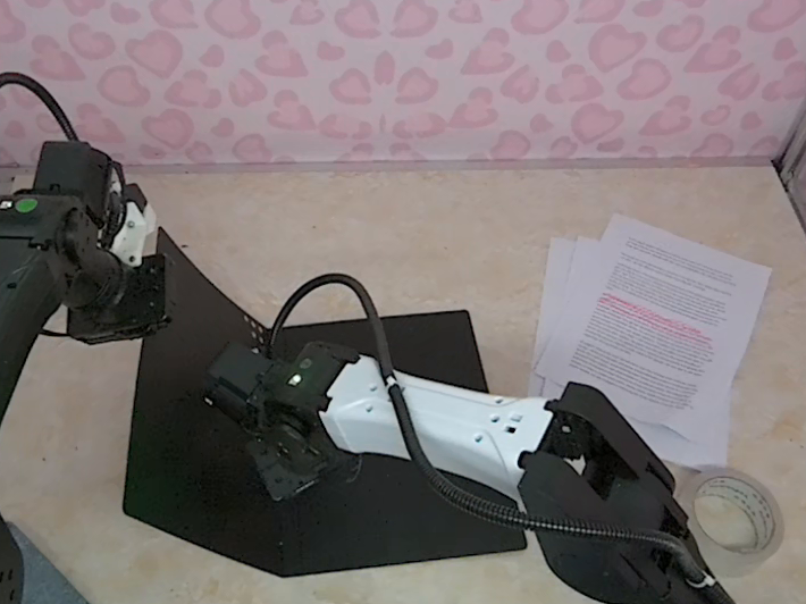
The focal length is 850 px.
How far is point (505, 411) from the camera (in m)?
0.592
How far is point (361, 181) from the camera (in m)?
1.221
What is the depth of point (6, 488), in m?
0.924
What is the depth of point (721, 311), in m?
1.070
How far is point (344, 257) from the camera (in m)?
1.124
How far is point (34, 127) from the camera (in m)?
1.203
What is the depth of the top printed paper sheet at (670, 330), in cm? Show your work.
Edges: (590, 311), (750, 350)
Physical size ≈ 19.2 cm
Size in the image = √((750 − 590)² + (350 − 311)²) = 165 px
Depth = focal length × physical size / size in the image = 850 × 19.2 / 165 = 98.9 cm
